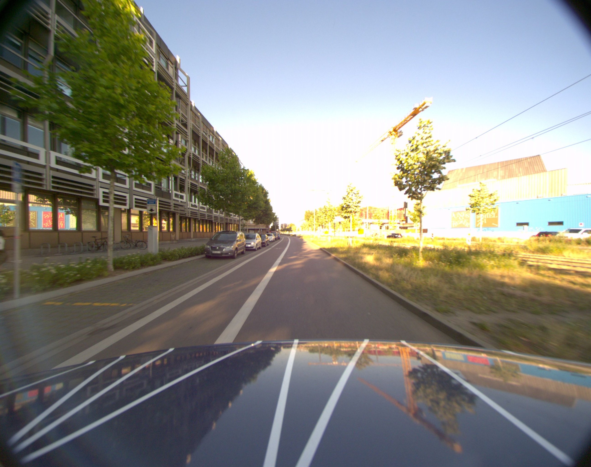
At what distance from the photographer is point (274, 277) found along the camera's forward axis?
775 cm

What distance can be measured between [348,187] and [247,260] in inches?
451

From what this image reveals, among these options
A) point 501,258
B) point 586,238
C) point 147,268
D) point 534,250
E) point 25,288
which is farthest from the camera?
point 586,238

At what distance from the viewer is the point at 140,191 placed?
651 inches

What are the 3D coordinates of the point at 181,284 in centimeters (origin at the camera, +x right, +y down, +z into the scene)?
(-387, 163, 700)

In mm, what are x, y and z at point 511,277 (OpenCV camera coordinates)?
(6907, 1335, 6657)

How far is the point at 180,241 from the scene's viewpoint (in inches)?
947

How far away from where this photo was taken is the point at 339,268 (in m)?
9.48

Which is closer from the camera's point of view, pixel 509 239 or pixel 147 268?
pixel 147 268

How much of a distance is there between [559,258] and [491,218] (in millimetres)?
48508

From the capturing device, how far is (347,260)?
432 inches

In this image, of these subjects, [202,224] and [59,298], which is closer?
[59,298]

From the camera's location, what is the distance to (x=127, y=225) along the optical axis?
16805 millimetres

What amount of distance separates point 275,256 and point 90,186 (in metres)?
12.2

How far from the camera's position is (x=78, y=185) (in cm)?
1297

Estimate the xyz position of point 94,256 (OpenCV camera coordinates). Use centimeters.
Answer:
(-1163, 119, 1193)

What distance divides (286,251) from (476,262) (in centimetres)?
1325

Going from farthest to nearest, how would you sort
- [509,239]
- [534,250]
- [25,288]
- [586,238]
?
[509,239]
[586,238]
[534,250]
[25,288]

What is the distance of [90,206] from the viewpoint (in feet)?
45.9

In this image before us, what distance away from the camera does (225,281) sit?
23.8 feet

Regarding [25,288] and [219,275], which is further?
[219,275]

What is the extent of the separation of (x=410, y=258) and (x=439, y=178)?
11.5 ft

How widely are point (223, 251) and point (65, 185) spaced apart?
9182 mm
